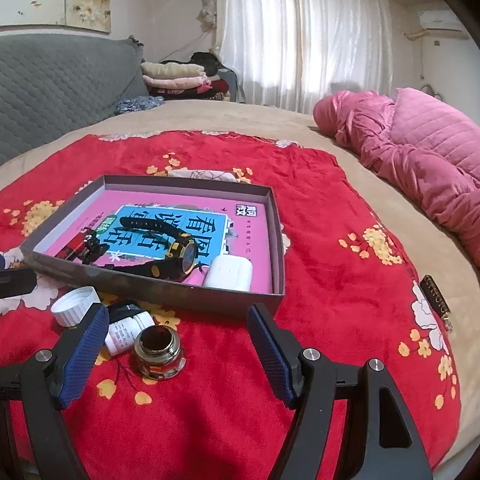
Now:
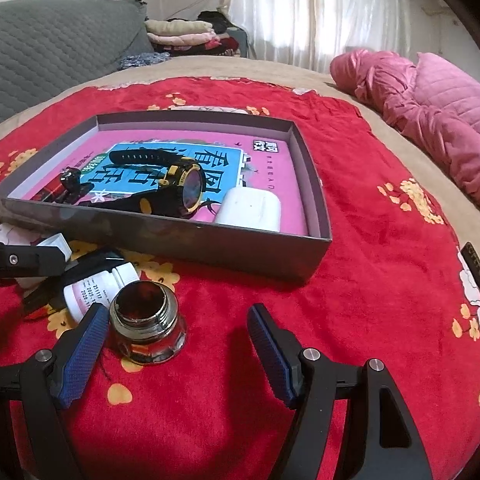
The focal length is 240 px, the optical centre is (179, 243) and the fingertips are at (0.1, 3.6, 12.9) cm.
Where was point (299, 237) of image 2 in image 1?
[262, 294]
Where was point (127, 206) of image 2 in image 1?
[141, 270]
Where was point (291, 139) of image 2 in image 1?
[268, 203]
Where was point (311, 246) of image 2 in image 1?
[269, 300]
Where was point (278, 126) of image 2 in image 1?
[258, 191]
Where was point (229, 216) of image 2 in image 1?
[214, 279]
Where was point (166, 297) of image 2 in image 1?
[173, 336]
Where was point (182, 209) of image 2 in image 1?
[182, 273]
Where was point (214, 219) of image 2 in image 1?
[203, 282]
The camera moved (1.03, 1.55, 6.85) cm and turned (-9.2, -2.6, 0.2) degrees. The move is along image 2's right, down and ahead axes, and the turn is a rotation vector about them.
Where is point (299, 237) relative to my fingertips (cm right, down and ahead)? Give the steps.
Match in image 1: (262, 294)
Lens distortion: too large to triangulate
Estimated depth ≈ 11.8 cm
Right of the camera ≈ 6.4 cm
Down from the camera ≈ -0.3 cm
From the fingertips = (right, down, depth) − fingertips = (6.4, -0.3, 11.8) − (0.1, 3.6, 12.9) = (6.3, -3.9, -1.1) cm
Between the fingers? no
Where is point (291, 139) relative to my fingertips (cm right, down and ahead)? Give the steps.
Match in image 1: (268, 203)
Lens distortion: too large to triangulate
Estimated depth ≈ 25.9 cm
Right of the camera ≈ 14.2 cm
Down from the camera ≈ -13.2 cm
From the fingertips = (right, down, depth) − fingertips = (14.2, -13.2, 25.9) − (0.1, 3.6, 12.9) = (14.1, -16.8, 13.0) cm
Between the fingers? no
